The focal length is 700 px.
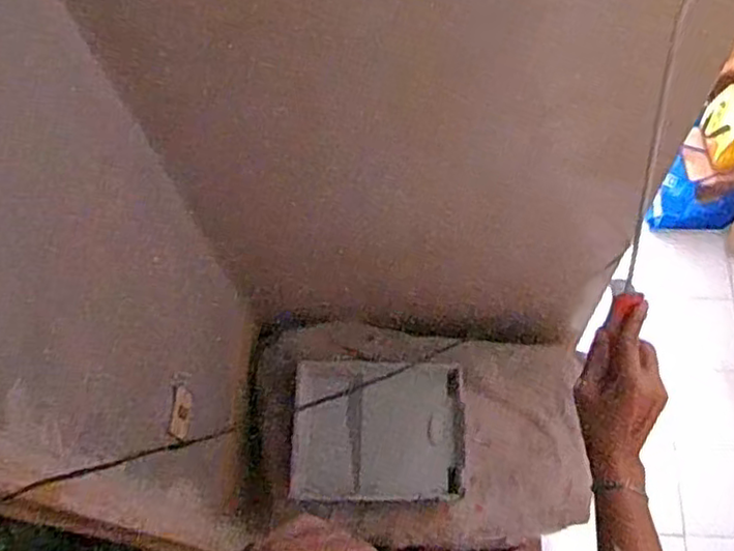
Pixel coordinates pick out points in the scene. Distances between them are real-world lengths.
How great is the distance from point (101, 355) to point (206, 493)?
0.478m

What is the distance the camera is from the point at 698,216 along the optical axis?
7.989 feet

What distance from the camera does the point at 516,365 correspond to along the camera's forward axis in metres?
1.393

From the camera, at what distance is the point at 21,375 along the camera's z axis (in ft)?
2.431

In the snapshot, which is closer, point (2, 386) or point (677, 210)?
point (2, 386)

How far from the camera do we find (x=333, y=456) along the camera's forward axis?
141.0cm

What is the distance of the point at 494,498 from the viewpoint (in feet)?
4.571

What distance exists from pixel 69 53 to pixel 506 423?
1.044 meters

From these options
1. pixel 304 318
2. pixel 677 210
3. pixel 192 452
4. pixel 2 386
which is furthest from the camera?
pixel 677 210

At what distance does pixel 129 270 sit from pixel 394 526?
80.1cm

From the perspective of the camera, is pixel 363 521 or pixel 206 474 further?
pixel 363 521

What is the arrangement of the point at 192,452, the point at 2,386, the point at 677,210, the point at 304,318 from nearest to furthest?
the point at 2,386 < the point at 192,452 < the point at 304,318 < the point at 677,210

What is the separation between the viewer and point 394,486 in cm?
140.6

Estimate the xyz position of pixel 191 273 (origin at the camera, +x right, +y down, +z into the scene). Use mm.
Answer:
(-254, -2, 1036)

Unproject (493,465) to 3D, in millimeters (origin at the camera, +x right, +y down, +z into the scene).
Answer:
(255, 383, 1401)

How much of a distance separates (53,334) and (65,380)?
0.066 metres

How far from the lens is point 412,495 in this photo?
1400 millimetres

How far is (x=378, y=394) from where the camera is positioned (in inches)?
56.00

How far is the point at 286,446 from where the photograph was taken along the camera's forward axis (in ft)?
4.576

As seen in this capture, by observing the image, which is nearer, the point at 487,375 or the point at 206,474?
the point at 206,474

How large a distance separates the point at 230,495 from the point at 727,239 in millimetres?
1959

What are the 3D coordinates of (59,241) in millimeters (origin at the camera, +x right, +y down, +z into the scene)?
(-319, -35, 755)

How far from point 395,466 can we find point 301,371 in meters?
0.271
